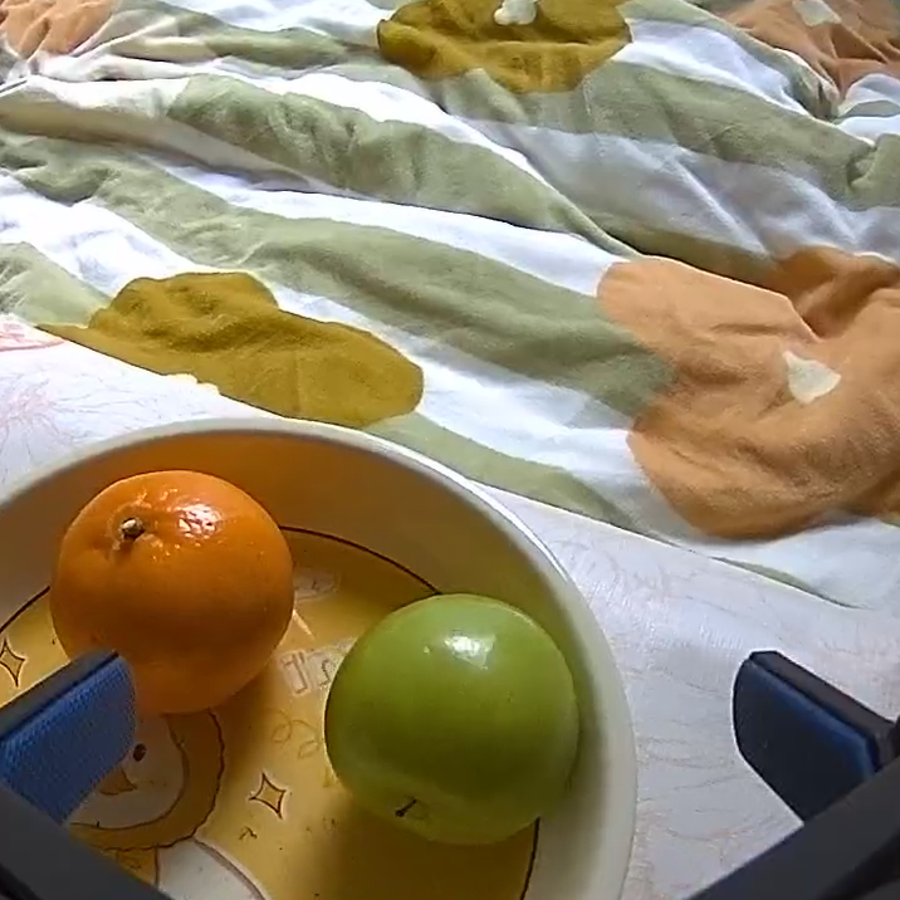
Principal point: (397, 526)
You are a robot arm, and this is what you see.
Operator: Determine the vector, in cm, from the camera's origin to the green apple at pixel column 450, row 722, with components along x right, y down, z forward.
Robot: (0.5, 5.7, 18.4)
